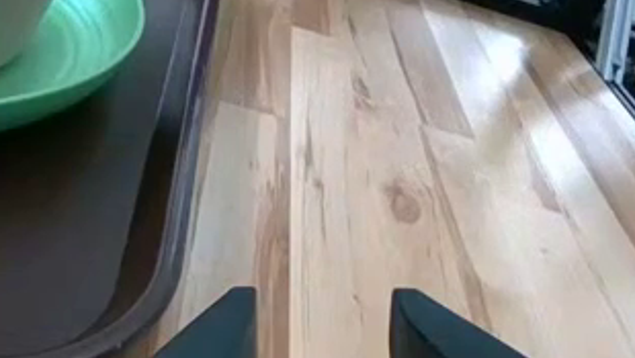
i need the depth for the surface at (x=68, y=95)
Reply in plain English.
Depth: 271mm.

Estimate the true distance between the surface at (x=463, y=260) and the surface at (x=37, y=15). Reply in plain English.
roughly 237mm

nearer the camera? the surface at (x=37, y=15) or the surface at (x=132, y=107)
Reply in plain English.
The surface at (x=37, y=15), it seems.

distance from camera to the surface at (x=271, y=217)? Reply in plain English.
315mm from the camera.

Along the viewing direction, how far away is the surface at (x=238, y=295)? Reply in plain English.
It's roughly 102mm from the lens.

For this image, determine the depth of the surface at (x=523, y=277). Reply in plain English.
348mm or so.

